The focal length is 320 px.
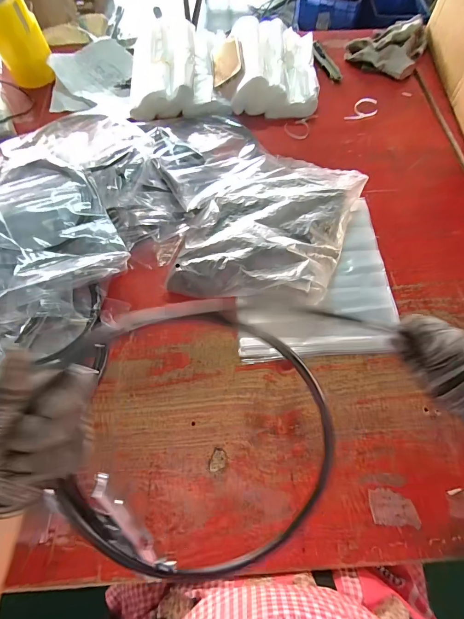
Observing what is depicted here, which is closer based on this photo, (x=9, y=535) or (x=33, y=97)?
(x=9, y=535)

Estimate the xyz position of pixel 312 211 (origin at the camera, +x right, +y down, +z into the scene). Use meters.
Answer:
(0.142, -0.174, 0.562)

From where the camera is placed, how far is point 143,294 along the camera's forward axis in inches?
24.03

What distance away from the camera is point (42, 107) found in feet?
2.487

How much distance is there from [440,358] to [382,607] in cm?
30.7

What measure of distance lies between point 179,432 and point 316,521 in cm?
22.0

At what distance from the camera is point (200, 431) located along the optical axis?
0.470m

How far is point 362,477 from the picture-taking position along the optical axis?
17.27 inches

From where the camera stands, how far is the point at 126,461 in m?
0.451

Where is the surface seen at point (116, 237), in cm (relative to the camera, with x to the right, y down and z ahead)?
(-19.0, -11.8, 52.2)

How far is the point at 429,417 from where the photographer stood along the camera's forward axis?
1.529ft

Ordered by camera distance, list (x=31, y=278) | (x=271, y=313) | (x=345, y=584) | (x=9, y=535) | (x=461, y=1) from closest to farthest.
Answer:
(x=9, y=535) → (x=345, y=584) → (x=31, y=278) → (x=271, y=313) → (x=461, y=1)

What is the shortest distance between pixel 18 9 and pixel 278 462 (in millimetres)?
1015

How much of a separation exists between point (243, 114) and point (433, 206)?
0.465 meters

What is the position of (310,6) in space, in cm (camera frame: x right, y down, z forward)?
(47.9, -184.1, 193.2)

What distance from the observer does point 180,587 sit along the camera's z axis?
1.320 ft

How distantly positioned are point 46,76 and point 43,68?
0.60 inches

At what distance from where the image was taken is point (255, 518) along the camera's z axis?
41.9cm

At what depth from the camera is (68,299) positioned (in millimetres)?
515

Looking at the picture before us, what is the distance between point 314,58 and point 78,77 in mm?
584

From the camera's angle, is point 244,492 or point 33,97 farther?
point 33,97

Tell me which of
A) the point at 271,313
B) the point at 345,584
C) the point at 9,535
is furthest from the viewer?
the point at 271,313

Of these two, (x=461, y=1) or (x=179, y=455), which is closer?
(x=179, y=455)
